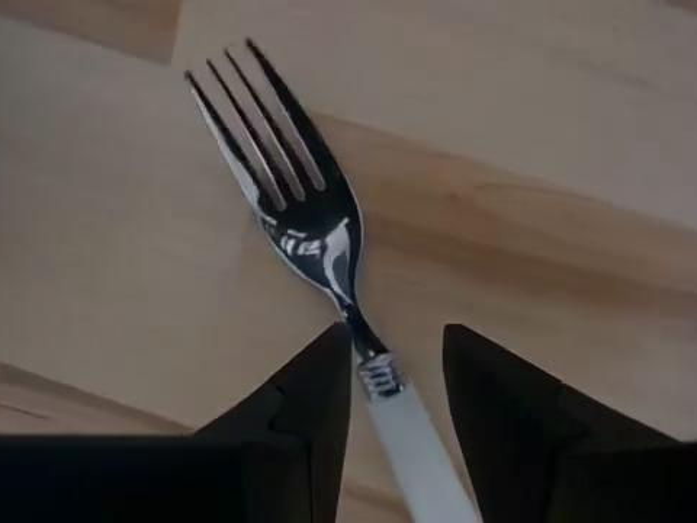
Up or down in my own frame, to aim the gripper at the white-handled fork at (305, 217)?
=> Up
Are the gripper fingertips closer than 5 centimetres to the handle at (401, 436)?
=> Yes
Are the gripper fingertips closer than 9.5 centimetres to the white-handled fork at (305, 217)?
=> Yes
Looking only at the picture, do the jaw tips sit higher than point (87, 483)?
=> Yes
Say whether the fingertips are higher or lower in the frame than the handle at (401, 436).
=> Higher
